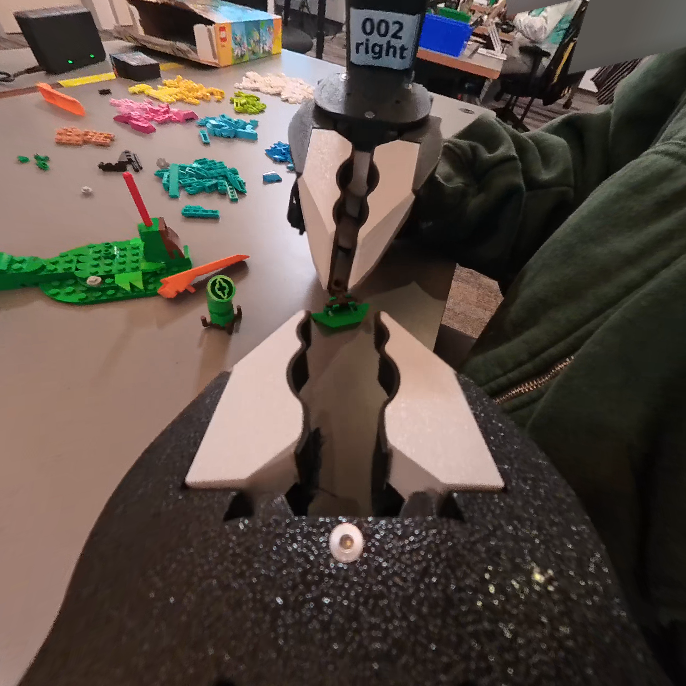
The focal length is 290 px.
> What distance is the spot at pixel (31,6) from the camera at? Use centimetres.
259.4cm
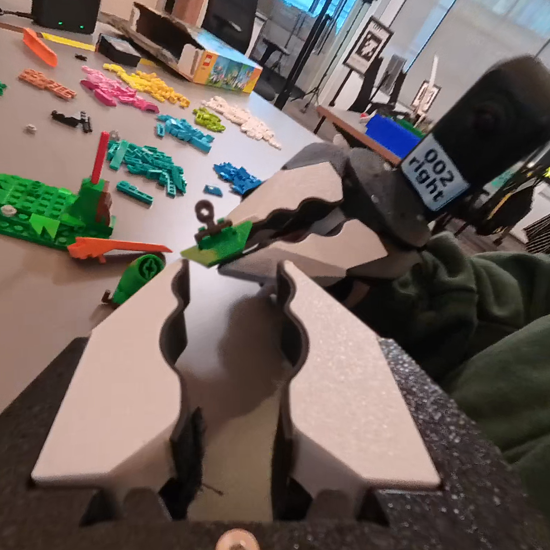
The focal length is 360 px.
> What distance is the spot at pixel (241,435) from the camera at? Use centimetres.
18.5cm
